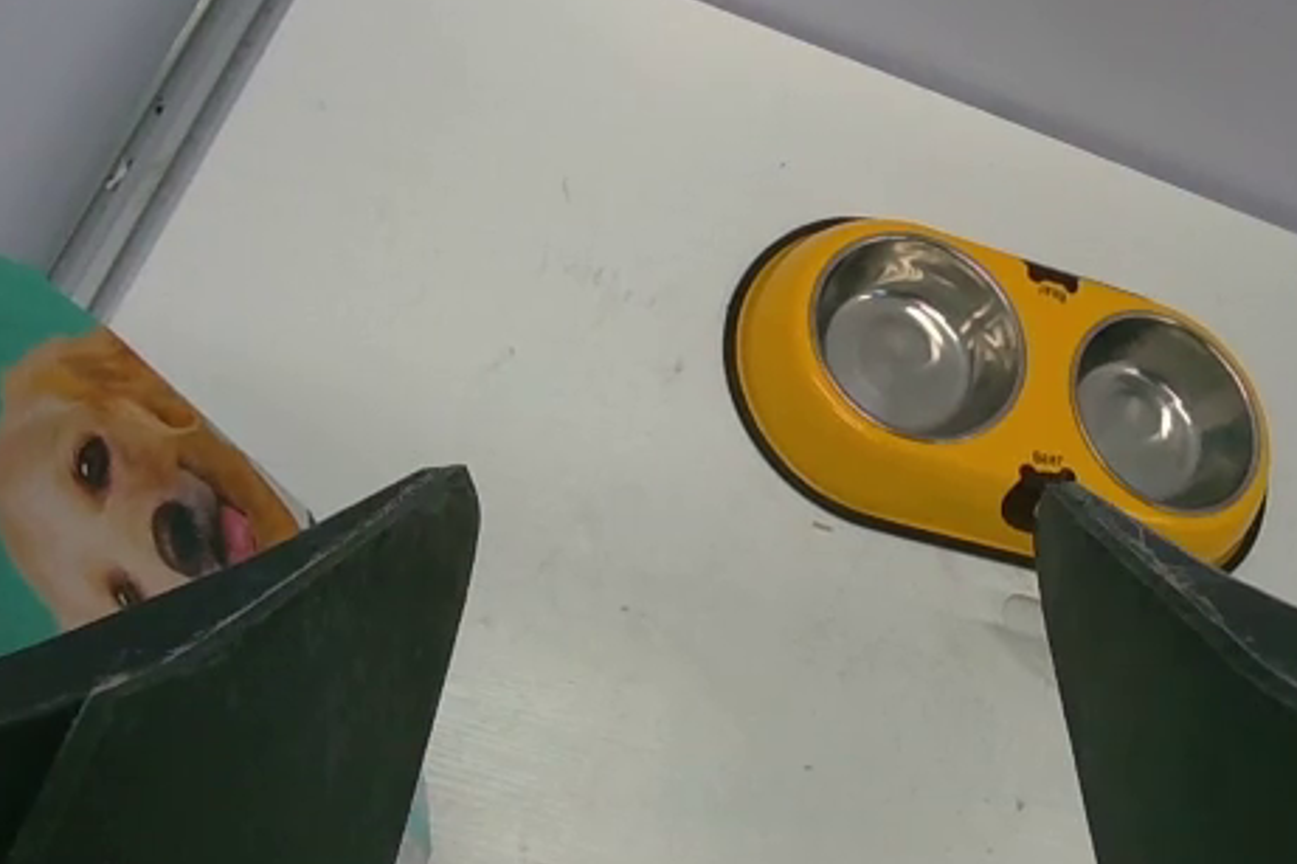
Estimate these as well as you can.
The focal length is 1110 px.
real length of the yellow double-bowl feeder? Roughly is fine.
35 centimetres.
Tell me the width of the yellow double-bowl feeder in the real world. Roughly is fine.
19 centimetres.
Looking at this photo, what's the depth of the yellow double-bowl feeder? Roughly is fine.
69 centimetres.
